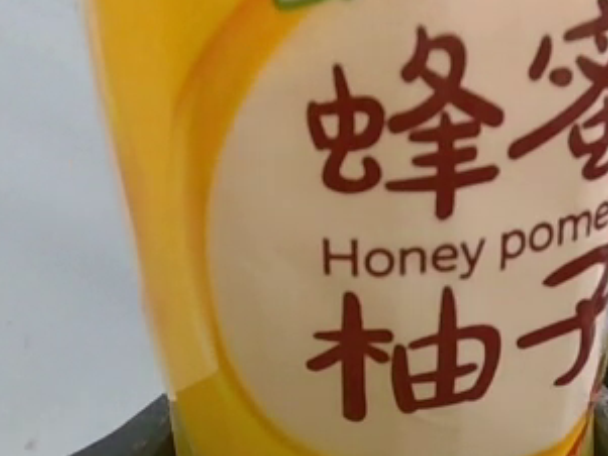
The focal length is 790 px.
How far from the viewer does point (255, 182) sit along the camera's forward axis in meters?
0.07

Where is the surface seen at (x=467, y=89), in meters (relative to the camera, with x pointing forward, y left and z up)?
(0.067, -0.014, 0.012)

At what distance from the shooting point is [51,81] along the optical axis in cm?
54.0

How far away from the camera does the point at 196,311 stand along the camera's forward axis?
0.271ft

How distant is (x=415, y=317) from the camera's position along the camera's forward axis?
76 mm

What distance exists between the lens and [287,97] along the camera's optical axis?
2.68 inches

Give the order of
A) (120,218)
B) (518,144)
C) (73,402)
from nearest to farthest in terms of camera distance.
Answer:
1. (518,144)
2. (73,402)
3. (120,218)

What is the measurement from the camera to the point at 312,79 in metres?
0.07

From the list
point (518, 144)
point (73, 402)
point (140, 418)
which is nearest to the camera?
point (518, 144)

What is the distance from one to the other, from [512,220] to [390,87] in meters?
0.02

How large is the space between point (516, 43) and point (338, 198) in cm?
2.0

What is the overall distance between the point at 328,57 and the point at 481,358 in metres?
0.03

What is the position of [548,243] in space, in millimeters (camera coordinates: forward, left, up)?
(76, -24, -1)

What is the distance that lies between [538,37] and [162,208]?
1.51 inches

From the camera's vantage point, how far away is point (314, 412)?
8.2 cm

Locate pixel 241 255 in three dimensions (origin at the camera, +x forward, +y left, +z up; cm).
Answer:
(7.6, 0.6, -0.3)

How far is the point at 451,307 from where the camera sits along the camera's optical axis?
2.98 inches

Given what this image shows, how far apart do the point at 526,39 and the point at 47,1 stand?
0.56 metres

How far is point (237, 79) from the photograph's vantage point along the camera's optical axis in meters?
0.07

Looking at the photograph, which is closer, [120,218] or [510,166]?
[510,166]

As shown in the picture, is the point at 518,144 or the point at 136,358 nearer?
the point at 518,144

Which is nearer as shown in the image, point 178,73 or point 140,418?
point 178,73
